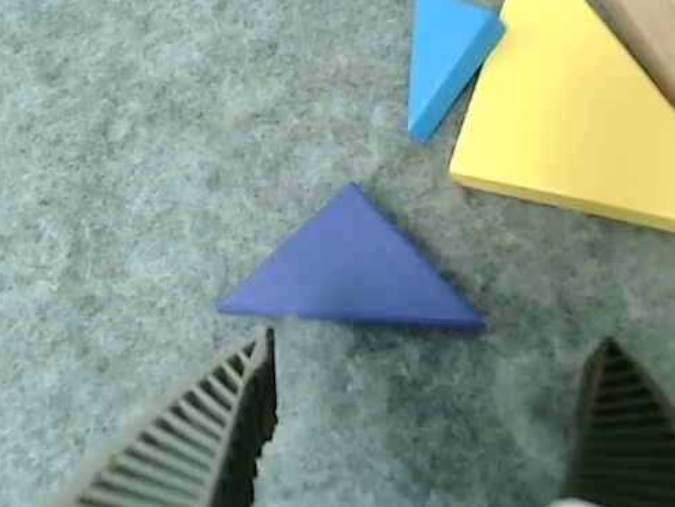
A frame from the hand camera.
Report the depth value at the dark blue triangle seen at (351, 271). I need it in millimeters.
148mm

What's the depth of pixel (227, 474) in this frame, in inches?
3.6in

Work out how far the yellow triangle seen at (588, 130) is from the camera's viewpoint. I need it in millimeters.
143mm

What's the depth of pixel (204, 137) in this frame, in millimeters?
185mm

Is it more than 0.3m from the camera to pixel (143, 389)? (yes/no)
no

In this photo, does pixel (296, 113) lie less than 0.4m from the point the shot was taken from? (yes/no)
yes

